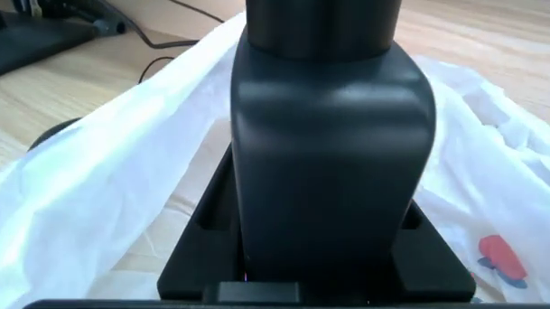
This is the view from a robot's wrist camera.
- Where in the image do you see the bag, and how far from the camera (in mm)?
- (x=108, y=208), 116 millimetres
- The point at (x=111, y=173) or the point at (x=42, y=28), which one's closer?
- Going with the point at (x=111, y=173).
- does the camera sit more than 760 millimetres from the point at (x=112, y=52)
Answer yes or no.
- No
